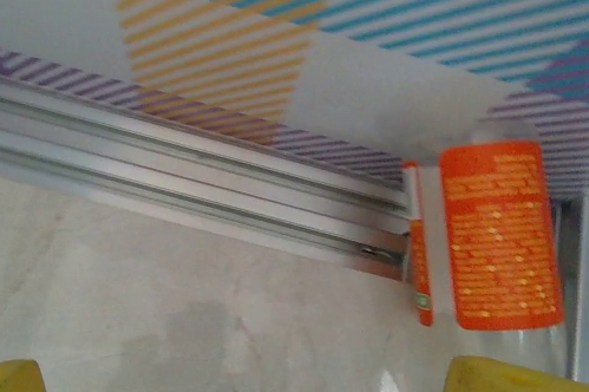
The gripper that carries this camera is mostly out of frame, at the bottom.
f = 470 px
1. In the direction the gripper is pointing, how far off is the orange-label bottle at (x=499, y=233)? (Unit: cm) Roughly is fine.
9
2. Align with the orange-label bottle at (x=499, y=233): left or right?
right
